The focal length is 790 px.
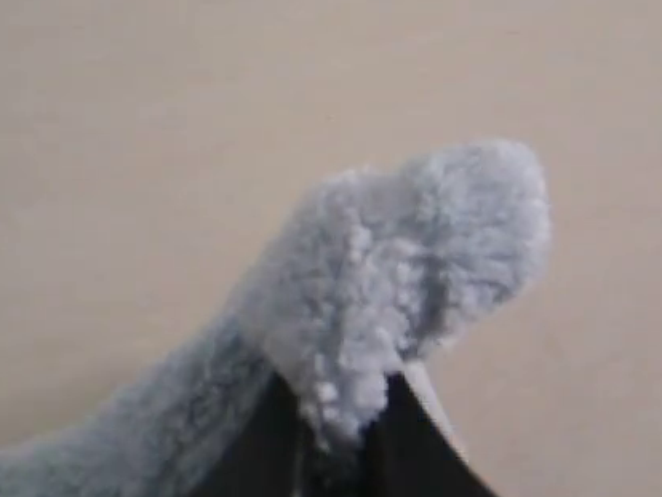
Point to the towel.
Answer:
(419,238)

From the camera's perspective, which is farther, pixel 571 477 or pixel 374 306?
pixel 571 477

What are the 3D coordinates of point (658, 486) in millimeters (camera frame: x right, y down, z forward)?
(133, 96, 329)

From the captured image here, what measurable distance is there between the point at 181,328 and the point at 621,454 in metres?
0.201

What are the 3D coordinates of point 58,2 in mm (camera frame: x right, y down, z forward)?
(-164, -149, 471)

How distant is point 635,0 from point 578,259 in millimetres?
164

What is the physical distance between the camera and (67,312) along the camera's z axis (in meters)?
0.383

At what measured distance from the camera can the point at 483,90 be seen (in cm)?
41.6

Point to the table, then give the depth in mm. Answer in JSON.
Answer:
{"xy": [69, 151], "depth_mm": 424}

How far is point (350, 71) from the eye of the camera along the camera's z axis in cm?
42.9

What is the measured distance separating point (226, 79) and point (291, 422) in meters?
0.364

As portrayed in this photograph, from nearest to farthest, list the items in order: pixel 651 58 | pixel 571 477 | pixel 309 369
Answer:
pixel 309 369 → pixel 571 477 → pixel 651 58

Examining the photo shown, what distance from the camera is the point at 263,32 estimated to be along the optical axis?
0.447 m

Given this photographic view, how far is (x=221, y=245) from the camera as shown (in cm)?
39.1

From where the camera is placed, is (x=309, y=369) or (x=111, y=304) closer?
(x=309, y=369)

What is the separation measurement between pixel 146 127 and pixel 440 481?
14.64 inches

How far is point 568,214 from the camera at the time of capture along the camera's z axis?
0.382 meters

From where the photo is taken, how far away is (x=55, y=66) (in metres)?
0.450

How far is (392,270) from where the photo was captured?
105 millimetres
